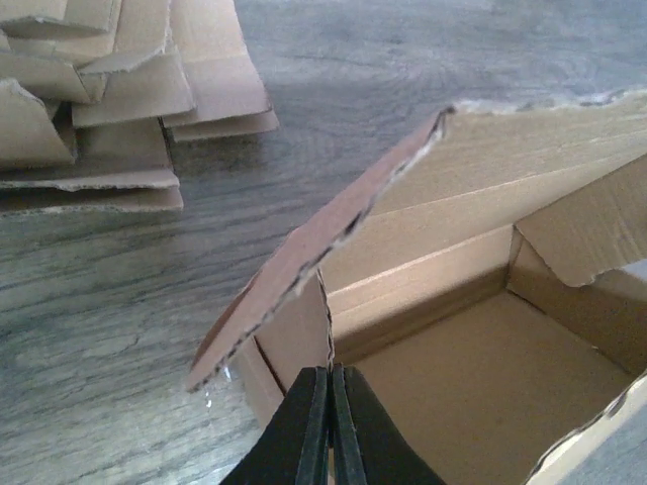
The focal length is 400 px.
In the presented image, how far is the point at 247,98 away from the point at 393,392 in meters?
0.17

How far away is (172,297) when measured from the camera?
0.19 m

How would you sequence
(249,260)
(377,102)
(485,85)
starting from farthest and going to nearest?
(485,85)
(377,102)
(249,260)

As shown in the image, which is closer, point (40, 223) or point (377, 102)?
point (40, 223)

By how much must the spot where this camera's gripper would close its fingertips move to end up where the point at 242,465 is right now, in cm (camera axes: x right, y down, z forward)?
(-1.2, -0.5, -4.1)

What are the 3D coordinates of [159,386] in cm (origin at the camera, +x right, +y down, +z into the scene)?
(-7.7, 6.4, 18.0)

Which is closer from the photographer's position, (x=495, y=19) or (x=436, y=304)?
(x=436, y=304)

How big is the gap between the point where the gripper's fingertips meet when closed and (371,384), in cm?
10.7

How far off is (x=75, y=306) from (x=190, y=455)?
0.279 ft

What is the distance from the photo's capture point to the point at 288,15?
27.5 cm

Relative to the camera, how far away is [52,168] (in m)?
0.17

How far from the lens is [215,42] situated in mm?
235

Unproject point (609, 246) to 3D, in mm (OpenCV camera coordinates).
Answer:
(135, 0, 188)

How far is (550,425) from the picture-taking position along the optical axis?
0.17 m

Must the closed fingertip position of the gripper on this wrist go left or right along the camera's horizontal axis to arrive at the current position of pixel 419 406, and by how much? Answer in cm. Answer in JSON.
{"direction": "right", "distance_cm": 4.2}

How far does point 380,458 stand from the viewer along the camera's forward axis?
0.05m

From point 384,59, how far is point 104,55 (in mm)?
187

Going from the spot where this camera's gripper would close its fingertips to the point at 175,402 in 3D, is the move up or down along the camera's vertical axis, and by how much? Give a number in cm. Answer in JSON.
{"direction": "down", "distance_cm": 3.7}

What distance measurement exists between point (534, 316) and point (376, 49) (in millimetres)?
216

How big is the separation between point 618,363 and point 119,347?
0.808ft

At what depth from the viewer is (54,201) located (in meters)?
0.14

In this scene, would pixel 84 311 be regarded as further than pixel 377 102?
No

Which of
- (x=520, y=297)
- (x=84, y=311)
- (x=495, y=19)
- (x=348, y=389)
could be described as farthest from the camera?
(x=495, y=19)

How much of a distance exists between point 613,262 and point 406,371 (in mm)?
112

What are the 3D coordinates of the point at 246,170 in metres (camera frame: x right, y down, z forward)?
(-0.047, -0.044, 0.228)

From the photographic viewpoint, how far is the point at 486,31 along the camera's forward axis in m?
0.34

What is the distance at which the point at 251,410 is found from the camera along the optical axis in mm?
188
